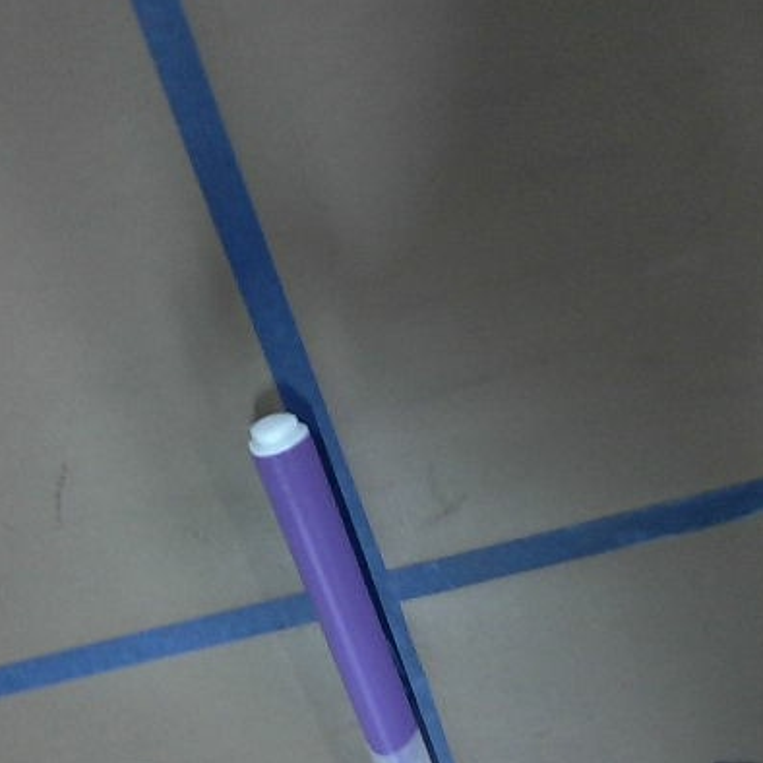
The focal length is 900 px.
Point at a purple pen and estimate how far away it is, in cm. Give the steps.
Pixel: (291, 471)
Endpoints: (328, 640), (379, 621)
Apparent size = sqrt((379 - 328)**2 + (640 - 621)**2) = 54 px
True size ~ 1.3 cm
Distance from the camera = focal length * true size / apparent size = 900 * 1.3 / 54 = 21.7 cm
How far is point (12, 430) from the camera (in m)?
0.212
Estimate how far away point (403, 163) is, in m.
0.184
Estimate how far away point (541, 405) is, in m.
0.204
